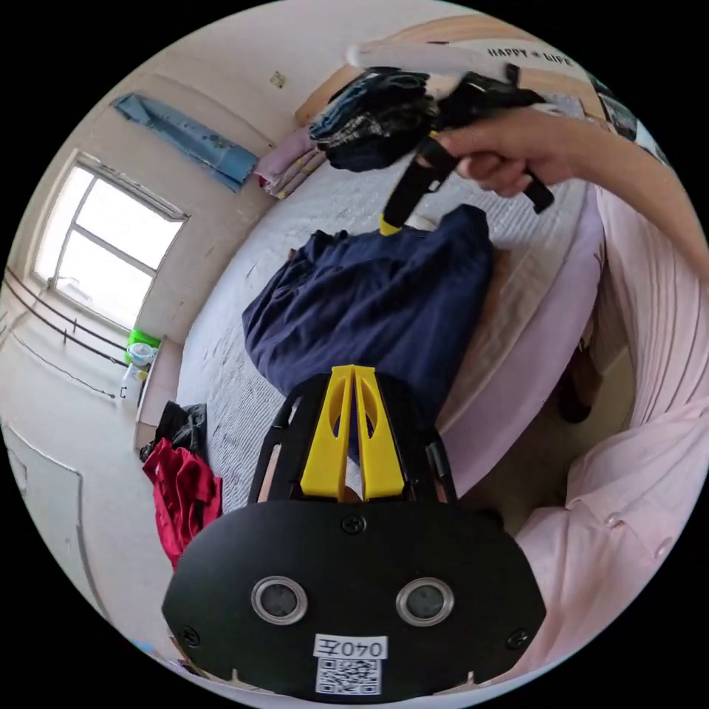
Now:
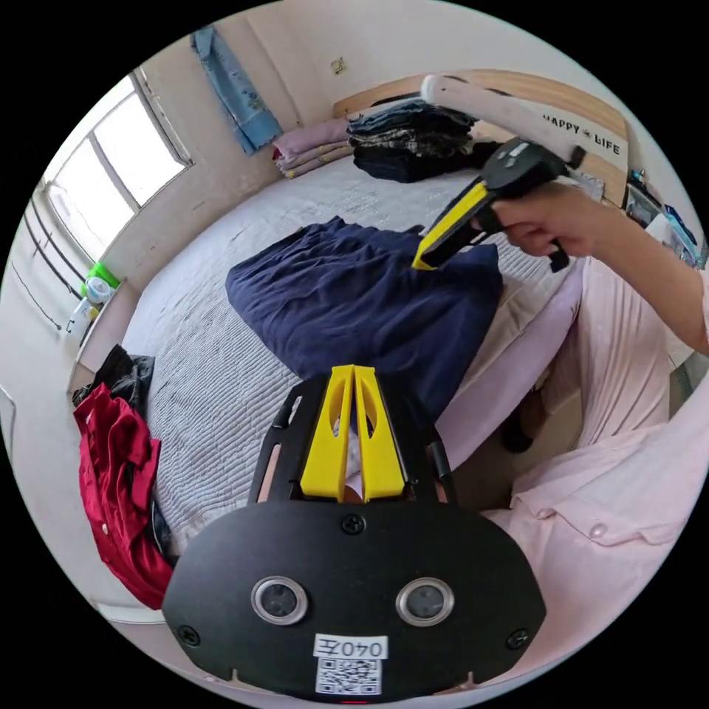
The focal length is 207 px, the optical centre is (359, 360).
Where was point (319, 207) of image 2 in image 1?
[312, 221]
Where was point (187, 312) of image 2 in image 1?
[223, 357]
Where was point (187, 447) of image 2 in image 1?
[242, 481]
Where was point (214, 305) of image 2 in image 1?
[243, 346]
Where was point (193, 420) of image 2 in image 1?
[242, 457]
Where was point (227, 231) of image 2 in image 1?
[241, 269]
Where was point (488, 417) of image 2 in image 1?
[511, 422]
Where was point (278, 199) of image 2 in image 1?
[277, 224]
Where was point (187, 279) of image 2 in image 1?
[218, 324]
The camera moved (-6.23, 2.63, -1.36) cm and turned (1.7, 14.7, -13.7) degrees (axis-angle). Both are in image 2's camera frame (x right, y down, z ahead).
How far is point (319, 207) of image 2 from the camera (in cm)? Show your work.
Same point in image 1: (312, 221)
Lens distortion: too large to triangulate
Depth by eye: about 60.3 cm
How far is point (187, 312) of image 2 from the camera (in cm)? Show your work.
Same point in image 1: (223, 357)
Lens distortion: too large to triangulate
Depth by eye: about 52.4 cm
